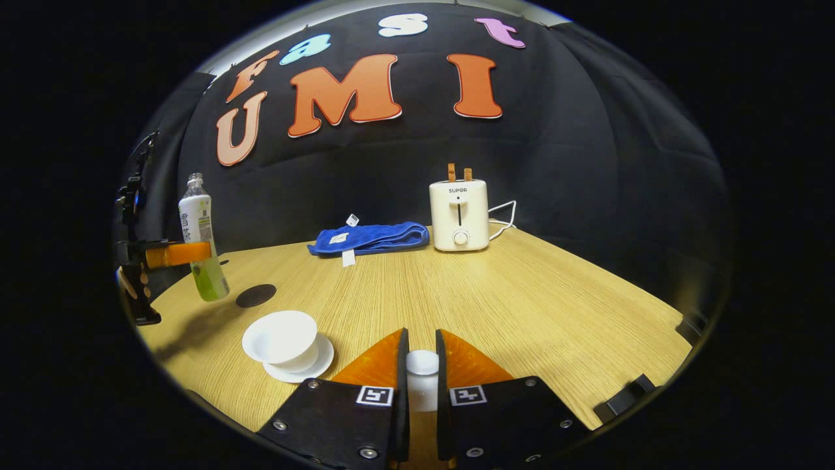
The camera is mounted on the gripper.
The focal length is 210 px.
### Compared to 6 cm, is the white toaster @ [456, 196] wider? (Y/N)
Y.

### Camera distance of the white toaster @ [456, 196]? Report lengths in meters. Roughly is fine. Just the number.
0.42

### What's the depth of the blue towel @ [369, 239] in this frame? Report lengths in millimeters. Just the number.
539

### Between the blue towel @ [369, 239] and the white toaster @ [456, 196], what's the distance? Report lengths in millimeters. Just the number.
258

